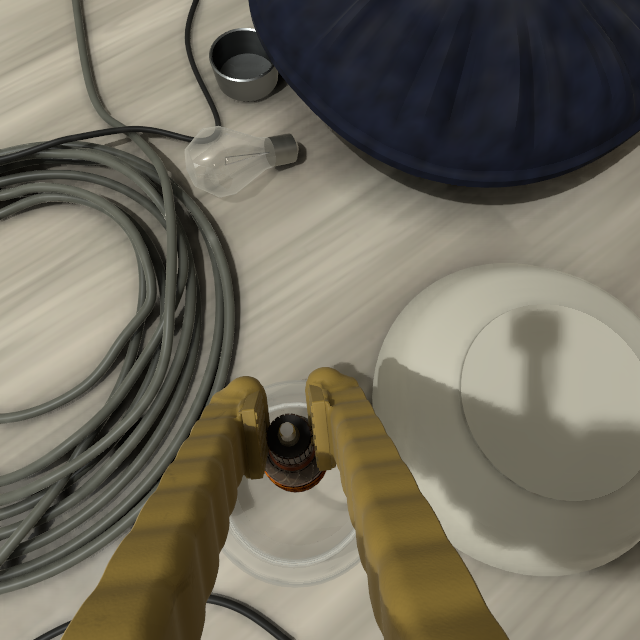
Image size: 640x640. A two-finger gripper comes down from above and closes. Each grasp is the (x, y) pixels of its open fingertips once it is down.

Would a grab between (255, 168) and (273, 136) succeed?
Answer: Yes

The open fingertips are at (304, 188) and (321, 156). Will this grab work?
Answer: No

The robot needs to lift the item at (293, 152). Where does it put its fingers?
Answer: [[249, 158], [310, 153]]

